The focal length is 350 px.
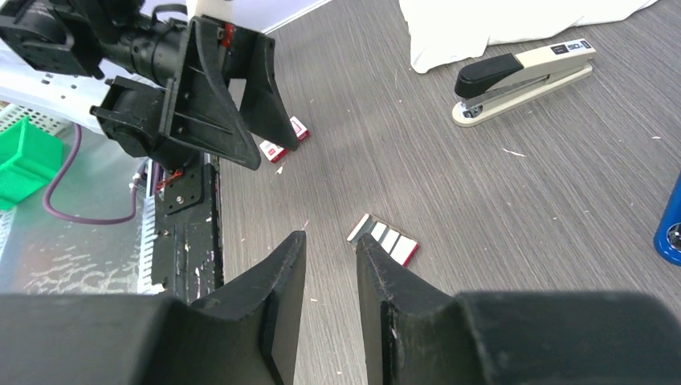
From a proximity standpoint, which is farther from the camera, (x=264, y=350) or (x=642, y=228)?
(x=642, y=228)

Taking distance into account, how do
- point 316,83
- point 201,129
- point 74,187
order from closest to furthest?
1. point 201,129
2. point 316,83
3. point 74,187

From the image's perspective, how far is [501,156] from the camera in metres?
0.378

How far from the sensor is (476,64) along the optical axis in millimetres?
363

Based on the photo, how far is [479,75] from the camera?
0.355m

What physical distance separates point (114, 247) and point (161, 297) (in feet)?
1.985

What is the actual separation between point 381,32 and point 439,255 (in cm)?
36.8

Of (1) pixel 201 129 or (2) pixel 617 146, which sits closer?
(1) pixel 201 129

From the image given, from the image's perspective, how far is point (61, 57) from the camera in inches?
12.79

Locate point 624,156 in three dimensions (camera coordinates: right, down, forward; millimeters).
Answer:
(279, -39, 333)

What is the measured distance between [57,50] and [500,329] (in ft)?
1.376

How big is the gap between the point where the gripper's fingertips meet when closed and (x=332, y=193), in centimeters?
28.9

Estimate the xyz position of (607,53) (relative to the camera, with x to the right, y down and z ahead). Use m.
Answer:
(0.306, -0.162, 0.388)

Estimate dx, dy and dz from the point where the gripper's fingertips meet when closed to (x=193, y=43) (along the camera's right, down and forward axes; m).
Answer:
(-0.105, -0.134, 0.112)

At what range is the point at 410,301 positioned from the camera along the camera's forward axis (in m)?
0.075

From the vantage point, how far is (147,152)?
47.6 centimetres

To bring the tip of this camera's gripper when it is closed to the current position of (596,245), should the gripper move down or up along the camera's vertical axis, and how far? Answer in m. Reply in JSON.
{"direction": "down", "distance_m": 0.025}

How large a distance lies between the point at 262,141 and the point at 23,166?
0.497 metres

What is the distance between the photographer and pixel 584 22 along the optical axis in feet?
1.345

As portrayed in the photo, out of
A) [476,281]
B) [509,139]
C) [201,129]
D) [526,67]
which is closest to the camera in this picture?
[201,129]

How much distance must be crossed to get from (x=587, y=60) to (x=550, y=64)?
0.047 m

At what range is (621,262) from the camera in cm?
29.6

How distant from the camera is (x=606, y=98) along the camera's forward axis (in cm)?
36.5

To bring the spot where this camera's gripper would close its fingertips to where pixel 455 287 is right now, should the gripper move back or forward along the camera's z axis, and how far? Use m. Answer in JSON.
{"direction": "forward", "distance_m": 0.187}

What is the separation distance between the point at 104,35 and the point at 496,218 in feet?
1.327

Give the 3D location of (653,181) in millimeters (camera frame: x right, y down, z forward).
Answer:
(290, -14, 315)

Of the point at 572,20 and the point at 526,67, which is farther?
the point at 572,20
